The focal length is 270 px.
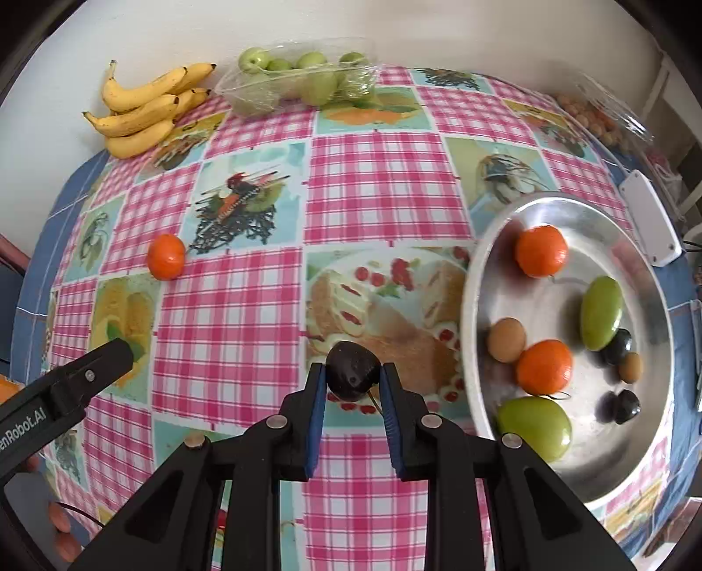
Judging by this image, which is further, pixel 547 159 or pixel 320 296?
pixel 547 159

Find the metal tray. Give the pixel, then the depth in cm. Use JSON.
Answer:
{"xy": [566, 204], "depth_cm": 14.8}

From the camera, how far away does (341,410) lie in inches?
5.94

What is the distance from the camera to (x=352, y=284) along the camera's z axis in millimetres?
175

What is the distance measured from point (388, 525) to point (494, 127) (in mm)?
367

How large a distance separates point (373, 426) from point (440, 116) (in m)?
0.295

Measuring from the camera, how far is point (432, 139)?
8.43 inches

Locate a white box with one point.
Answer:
(652, 224)

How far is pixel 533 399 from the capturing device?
11.8 cm

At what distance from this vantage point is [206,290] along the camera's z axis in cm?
18.4

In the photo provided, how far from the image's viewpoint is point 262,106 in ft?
0.753

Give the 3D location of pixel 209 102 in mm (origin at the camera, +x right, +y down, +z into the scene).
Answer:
(-223, -317, 297)

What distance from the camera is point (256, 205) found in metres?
0.205

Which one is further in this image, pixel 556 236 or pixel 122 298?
pixel 122 298

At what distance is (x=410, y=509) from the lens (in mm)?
125

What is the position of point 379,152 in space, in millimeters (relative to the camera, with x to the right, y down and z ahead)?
(26, -133, 212)

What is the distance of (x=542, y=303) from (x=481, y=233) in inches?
2.78

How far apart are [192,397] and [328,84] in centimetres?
31.0

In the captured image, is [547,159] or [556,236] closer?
[556,236]

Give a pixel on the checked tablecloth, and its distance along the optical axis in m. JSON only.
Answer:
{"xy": [382, 185], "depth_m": 0.200}
